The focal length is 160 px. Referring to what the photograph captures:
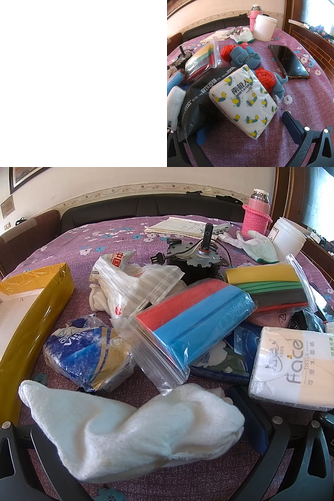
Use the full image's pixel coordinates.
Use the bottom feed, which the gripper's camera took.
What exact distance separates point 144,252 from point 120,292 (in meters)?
0.176

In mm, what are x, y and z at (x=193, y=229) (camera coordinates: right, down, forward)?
(74, -289, 363)

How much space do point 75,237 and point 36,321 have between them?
1.485 feet

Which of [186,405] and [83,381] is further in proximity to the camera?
[83,381]

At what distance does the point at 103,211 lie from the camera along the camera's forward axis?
40.80 inches

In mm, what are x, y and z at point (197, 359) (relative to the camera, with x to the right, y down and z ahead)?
(17, 14, 89)

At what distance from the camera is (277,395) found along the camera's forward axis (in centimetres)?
6.7

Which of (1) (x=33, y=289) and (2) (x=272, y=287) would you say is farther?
(1) (x=33, y=289)

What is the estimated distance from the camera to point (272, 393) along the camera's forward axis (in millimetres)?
68

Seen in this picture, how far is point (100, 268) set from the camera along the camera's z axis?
13.9cm

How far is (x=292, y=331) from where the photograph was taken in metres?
0.081

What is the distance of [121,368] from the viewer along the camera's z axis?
88 mm

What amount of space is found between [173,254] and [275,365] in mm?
125

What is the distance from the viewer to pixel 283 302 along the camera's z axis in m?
0.115

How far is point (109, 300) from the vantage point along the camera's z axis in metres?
0.136

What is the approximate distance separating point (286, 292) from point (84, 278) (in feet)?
0.844

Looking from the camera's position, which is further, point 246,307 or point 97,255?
point 97,255
